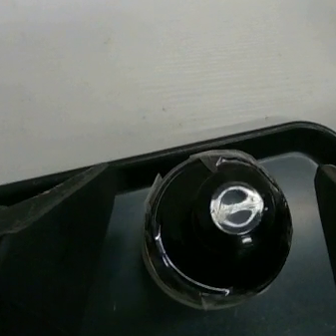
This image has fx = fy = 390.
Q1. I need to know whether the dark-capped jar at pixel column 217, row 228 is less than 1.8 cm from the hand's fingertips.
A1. no

